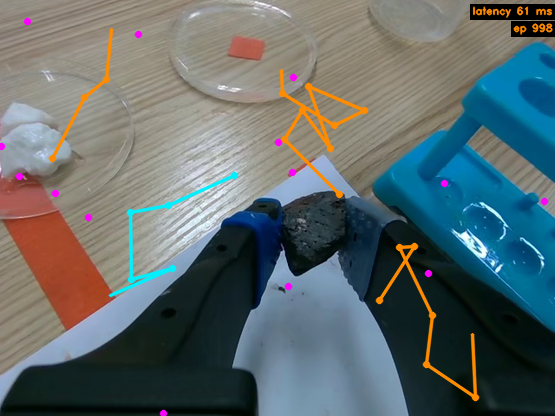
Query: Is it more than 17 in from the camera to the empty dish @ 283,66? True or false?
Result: False.
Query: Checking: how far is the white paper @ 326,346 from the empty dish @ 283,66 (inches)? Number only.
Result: 6.5
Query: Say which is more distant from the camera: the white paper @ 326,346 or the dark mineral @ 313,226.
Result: white paper
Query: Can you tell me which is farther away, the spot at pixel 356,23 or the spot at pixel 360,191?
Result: spot at pixel 356,23
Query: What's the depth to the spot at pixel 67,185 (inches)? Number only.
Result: 6.1
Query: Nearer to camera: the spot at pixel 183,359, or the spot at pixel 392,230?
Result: spot at pixel 183,359
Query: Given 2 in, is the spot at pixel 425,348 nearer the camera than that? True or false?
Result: False.
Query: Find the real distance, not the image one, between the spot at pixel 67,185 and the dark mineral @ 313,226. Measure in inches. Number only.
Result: 4.6
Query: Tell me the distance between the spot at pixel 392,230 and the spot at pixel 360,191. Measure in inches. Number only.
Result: 3.1
